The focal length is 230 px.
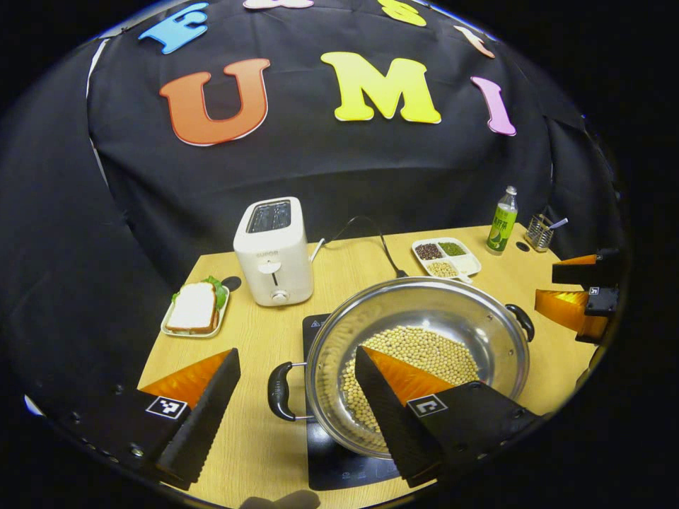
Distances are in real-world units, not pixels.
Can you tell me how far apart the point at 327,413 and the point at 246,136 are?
2.031ft

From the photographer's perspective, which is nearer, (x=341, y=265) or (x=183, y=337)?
(x=183, y=337)

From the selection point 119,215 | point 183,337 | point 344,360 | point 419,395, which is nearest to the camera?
point 419,395

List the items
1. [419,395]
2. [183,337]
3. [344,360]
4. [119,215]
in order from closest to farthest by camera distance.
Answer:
[419,395]
[344,360]
[183,337]
[119,215]

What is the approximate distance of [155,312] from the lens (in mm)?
518

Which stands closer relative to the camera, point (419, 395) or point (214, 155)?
point (419, 395)

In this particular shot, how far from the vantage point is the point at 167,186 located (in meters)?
0.461

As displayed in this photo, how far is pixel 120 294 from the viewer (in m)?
0.395

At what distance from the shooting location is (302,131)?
48.2 centimetres

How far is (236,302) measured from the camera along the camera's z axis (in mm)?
414

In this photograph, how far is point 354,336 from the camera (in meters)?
0.269

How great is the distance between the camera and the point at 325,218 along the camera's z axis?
647mm

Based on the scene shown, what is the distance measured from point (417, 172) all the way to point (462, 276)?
37.2 centimetres

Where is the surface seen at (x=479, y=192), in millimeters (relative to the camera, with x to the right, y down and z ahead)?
(537, -257, 702)

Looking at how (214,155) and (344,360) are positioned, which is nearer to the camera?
(344,360)

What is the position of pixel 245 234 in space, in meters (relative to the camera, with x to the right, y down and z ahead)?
(-0.155, -0.039, 0.352)

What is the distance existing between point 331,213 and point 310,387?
540 millimetres

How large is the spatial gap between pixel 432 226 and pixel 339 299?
505 mm

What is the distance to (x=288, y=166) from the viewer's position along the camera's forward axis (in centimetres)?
53.1

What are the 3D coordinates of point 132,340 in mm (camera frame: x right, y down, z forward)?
(-588, 292, 404)

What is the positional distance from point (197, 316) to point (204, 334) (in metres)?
0.041

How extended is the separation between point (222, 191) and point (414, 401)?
2.040 feet

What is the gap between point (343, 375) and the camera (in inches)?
9.44
